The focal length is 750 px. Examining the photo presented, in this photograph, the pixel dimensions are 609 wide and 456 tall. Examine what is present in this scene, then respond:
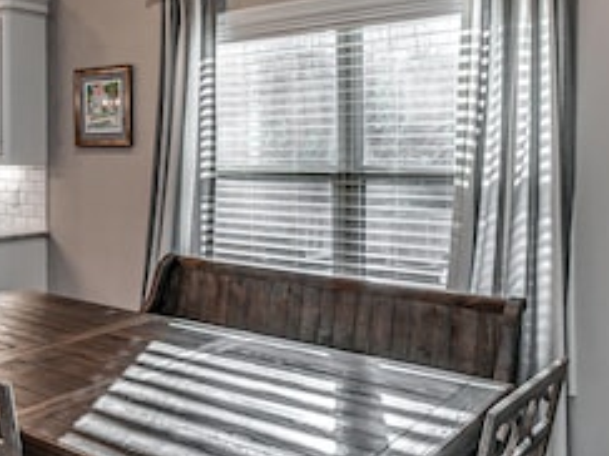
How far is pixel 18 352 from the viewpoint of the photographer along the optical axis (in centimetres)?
222

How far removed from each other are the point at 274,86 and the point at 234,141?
35 cm

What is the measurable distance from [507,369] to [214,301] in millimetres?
1206

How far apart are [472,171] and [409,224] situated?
396mm

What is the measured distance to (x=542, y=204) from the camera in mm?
2796

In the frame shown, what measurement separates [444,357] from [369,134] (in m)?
1.08

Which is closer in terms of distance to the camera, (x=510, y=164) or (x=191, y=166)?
(x=510, y=164)

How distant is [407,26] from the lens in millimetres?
3164

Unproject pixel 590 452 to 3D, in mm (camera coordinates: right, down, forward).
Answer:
(976, 784, 2955)

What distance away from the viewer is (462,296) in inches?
103

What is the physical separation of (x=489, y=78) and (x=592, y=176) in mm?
488

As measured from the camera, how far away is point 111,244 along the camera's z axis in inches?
165

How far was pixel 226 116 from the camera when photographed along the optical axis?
3.68 meters

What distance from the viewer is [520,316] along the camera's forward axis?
2.48 meters

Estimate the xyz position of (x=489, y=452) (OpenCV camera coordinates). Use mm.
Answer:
(295, 370, 1359)

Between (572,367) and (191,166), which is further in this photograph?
(191,166)

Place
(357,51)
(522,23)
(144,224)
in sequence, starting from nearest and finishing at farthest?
(522,23) → (357,51) → (144,224)

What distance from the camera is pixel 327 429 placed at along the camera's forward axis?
1758 millimetres

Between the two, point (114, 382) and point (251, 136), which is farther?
point (251, 136)

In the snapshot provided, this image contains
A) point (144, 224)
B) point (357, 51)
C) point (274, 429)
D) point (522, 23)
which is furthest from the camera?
point (144, 224)

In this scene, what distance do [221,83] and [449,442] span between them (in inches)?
94.4

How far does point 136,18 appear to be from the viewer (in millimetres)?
3974

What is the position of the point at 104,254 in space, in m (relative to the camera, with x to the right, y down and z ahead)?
(-1.17, 0.15, 4.21)
